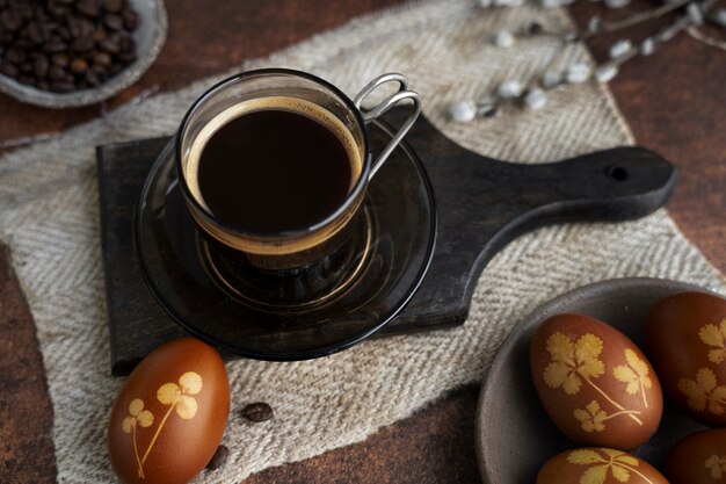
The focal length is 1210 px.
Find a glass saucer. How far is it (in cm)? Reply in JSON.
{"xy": [309, 324], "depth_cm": 47.4}
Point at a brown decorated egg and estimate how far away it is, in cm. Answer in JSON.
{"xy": [595, 382], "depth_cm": 44.7}
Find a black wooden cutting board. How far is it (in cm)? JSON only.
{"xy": [459, 233], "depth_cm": 50.9}
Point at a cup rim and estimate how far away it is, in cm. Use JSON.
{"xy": [285, 232], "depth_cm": 43.2}
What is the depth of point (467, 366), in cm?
50.1
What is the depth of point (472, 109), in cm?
56.3
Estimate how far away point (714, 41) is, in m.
0.600
